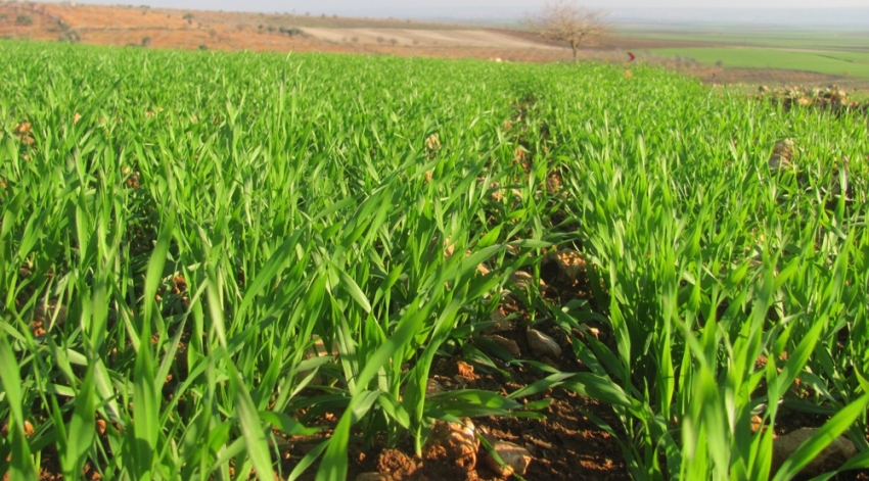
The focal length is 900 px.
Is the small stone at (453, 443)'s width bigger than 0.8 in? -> yes
